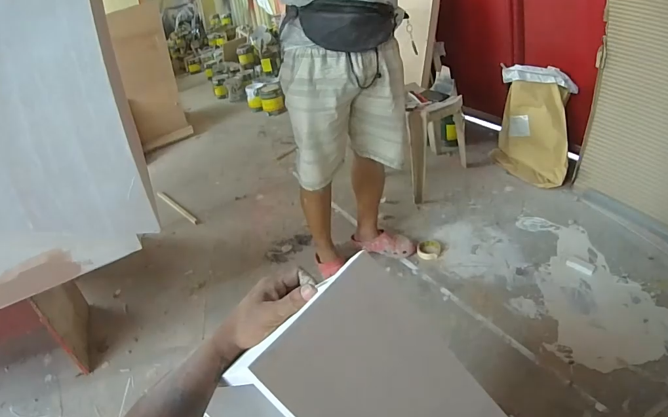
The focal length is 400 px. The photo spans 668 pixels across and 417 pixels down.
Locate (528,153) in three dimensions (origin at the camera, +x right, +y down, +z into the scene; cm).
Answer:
(94.0, -25.6, 177.8)

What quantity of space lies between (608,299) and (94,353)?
183.6 cm

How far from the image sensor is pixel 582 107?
1.719m

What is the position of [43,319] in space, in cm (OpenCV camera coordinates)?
(-90.1, 36.1, 97.5)

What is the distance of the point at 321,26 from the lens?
92.0 centimetres

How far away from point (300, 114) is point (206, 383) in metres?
0.793

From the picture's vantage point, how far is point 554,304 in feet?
3.793

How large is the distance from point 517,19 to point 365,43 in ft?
4.705

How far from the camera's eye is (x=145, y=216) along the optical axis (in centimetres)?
89.3

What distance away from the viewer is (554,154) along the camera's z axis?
5.548 ft

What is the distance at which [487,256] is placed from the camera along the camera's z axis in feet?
4.668

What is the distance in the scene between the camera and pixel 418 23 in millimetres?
2052

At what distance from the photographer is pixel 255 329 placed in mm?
440

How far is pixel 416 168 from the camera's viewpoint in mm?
1795

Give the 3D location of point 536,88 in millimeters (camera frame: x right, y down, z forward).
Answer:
(963, -558, 1678)
